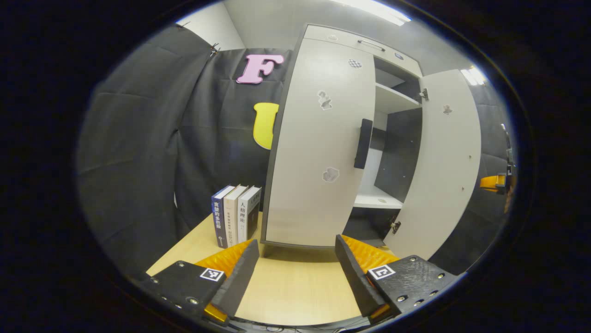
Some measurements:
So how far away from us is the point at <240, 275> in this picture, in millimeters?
roughly 80 mm

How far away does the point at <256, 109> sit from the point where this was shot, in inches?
roughly 32.9 in

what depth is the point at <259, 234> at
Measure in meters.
roughly 0.697 m

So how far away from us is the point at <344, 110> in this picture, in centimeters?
roughly 37.0 cm

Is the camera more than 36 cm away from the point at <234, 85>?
yep

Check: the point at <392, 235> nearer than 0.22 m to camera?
nope

